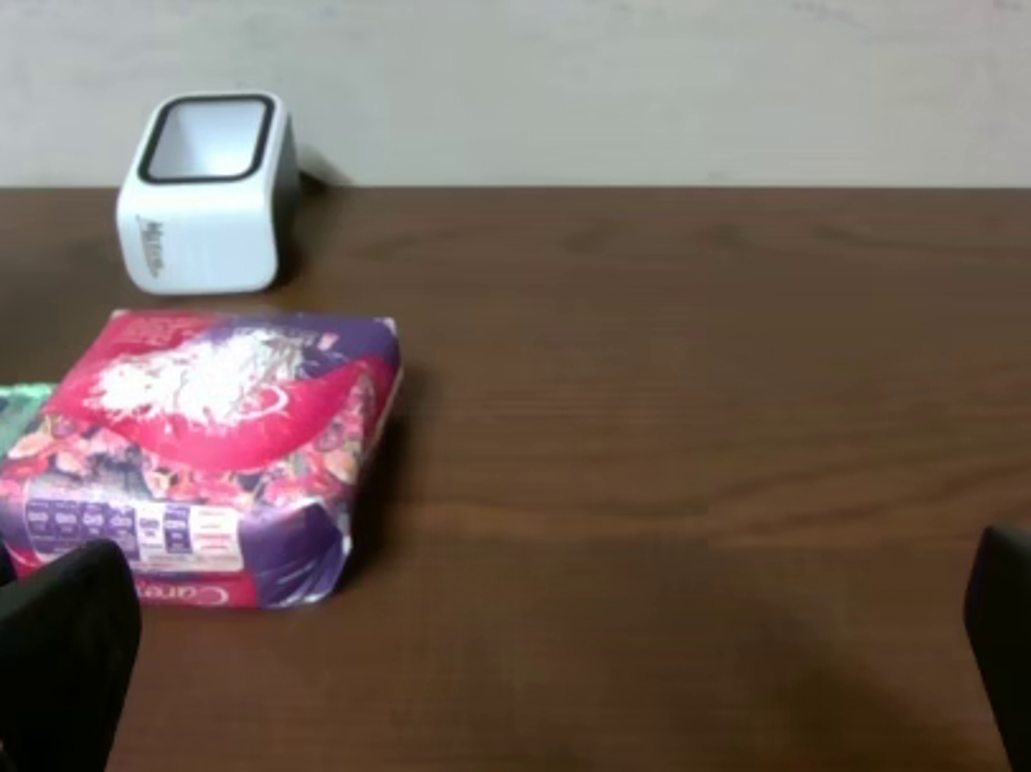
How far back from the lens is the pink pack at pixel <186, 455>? 27.7 centimetres
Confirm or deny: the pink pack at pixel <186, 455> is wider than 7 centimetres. Yes
